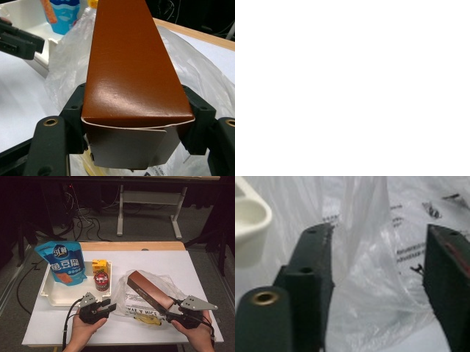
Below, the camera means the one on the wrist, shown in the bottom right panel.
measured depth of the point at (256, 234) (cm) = 11.6
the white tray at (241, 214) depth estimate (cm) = 11.9
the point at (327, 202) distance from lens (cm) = 26.5
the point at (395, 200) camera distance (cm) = 30.8
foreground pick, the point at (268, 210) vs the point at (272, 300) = point at (272, 300)
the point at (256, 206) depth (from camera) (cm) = 12.2
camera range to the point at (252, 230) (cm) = 11.3
